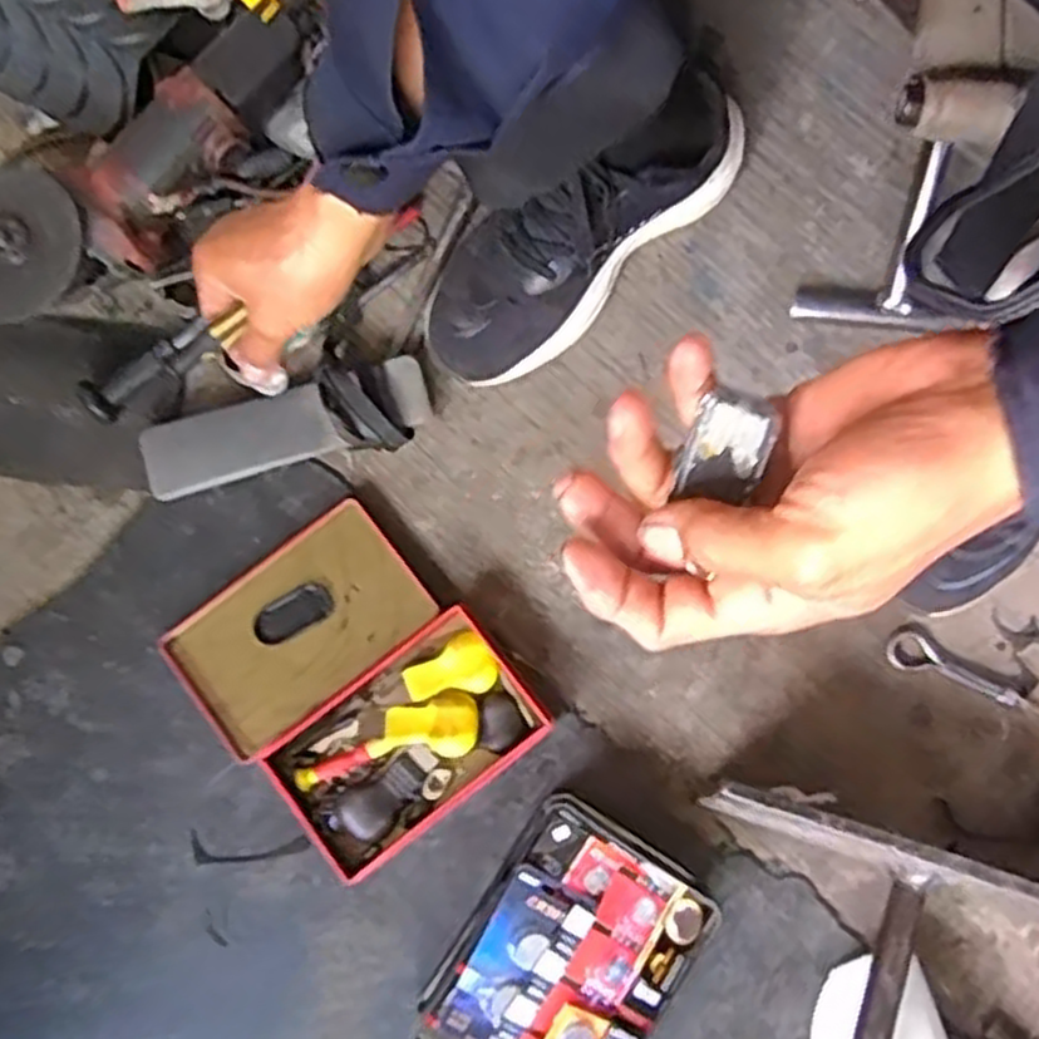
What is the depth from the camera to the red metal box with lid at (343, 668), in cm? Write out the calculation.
Edges: (261, 560), (455, 809)
Real size parallel to the image plane: about 20.0 cm
Apparent size = sqrt((455 - 261)^2 + (809 - 560)^2) = 316 px
Focal length: about 960 px
Distance = focal length * real size / apparent size = 960 * 20.0 / 316 = 60.8 cm
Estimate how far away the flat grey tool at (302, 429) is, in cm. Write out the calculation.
Edges: (141, 459), (428, 392)
Real size parallel to the image plane: about 20.2 cm
Apparent size = sqrt((428 - 141)^2 + (459 - 392)^2) = 295 px
Distance = focal length * real size / apparent size = 960 * 20.2 / 295 = 65.7 cm
